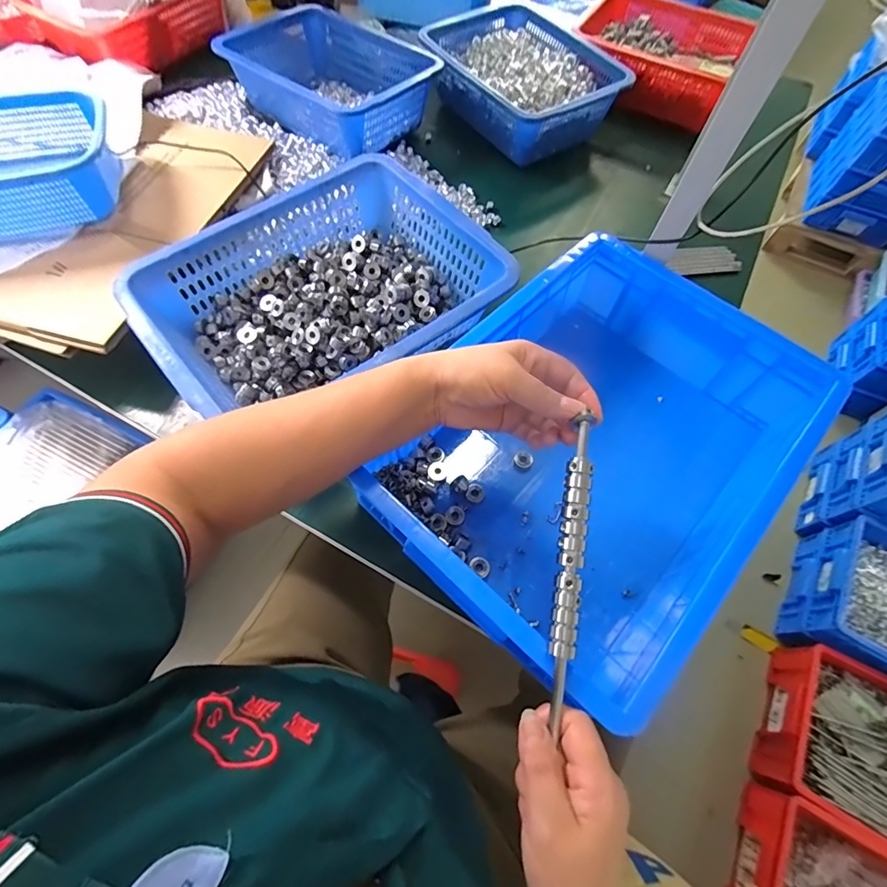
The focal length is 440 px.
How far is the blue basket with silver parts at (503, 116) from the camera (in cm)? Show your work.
Edges: (436, 22), (586, 141)
Real size ~ 32.2 cm
Apparent size = sqrt((586 - 436)**2 + (141 - 22)**2) = 191 px
Depth = focal length * real size / apparent size = 440 * 32.2 / 191 = 74.2 cm
